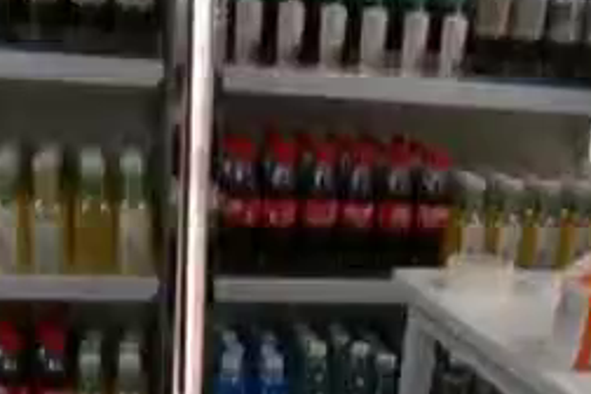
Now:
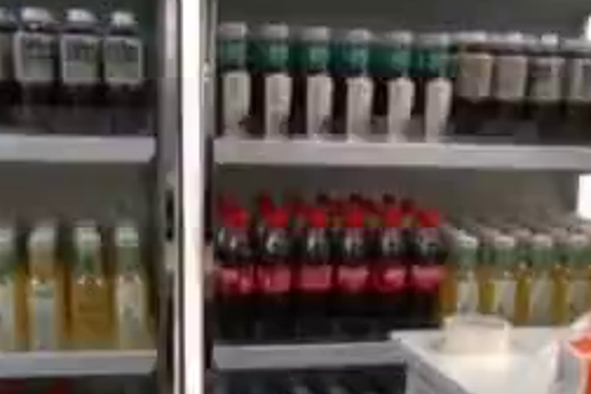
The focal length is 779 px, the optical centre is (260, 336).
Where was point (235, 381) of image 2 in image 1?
[236, 313]
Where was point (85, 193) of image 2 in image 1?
[90, 117]
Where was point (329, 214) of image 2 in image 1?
[338, 149]
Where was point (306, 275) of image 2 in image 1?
[311, 209]
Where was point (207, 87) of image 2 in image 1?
[219, 12]
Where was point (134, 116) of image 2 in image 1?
[143, 38]
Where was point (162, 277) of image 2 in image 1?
[167, 208]
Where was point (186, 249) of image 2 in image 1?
[192, 179]
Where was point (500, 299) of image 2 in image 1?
[506, 242]
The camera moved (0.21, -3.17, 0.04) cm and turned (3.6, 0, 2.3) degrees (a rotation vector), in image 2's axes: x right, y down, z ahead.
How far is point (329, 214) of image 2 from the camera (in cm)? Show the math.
Match in image 1: (338, 149)
Lens distortion: small
Corrected for the turn = (338, 149) rotated by (-3.6, 0, -2.3) degrees = (330, 197)
Parallax in y = 197 - 214 = -17 px
Pixels from centre = 197 - 336 = -139 px
Depth = (focal length × move down - pixels from centre × move ahead) / parallax = (779 × (-3.17) - (-139) × 0.04) / (-17) = (-2469.43 - (-5.56)) / (-17) = -2463.87 / (-17) = 144.9 cm
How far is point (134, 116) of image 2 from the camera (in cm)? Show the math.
Match in image 1: (143, 38)
Lens distortion: small
Corrected for the turn = (143, 38) rotated by (-3.6, 0, -2.3) degrees = (135, 98)
Parallax in y = 98 - 116 = -18 px
Pixels from centre = 98 - 336 = -238 px
Depth = (focal length × move down - pixels from centre × move ahead) / parallax = (779 × (-3.17) - (-238) × 0.04) / (-18) = (-2469.43 - (-9.52)) / (-18) = -2459.91 / (-18) = 136.7 cm
